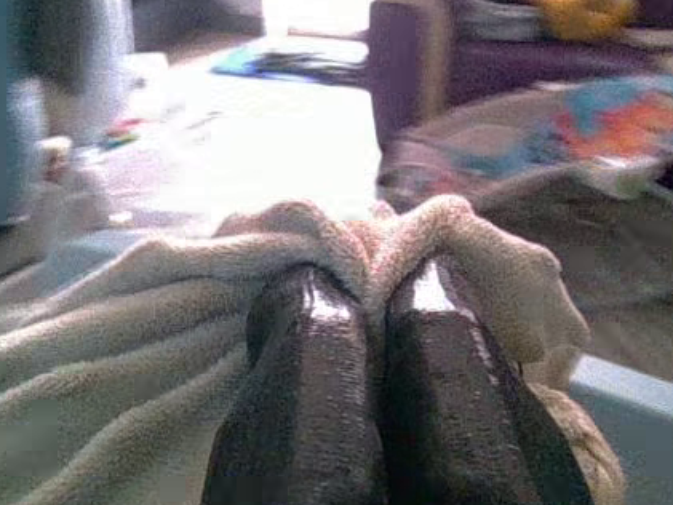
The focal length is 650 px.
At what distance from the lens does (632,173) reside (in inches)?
43.53

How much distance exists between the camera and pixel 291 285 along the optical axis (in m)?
0.088

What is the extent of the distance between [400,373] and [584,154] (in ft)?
4.615

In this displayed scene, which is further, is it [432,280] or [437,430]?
[432,280]

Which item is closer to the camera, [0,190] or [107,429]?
[107,429]

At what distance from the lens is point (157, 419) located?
97mm

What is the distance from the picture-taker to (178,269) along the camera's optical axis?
0.349 feet

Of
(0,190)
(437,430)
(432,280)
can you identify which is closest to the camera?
(437,430)

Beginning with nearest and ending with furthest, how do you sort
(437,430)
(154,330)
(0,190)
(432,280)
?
1. (437,430)
2. (432,280)
3. (154,330)
4. (0,190)

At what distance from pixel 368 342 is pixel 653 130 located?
136.6 centimetres

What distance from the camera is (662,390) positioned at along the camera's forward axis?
24.9 centimetres

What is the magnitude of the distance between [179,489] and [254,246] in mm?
37

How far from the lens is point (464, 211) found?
0.332ft

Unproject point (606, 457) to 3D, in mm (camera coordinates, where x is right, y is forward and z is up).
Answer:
(45, 109, -34)

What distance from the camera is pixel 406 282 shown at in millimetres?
87

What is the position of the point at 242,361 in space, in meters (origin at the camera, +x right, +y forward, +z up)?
(-0.015, 0.103, -0.017)

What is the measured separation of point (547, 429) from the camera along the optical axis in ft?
0.215

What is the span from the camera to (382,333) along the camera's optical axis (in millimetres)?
82

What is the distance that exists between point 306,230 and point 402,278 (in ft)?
0.052

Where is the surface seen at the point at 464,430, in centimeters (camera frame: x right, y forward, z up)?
(1.2, 6.1, -1.6)

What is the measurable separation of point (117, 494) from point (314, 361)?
46mm

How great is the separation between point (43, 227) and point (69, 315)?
74.3cm

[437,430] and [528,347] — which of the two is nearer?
[437,430]
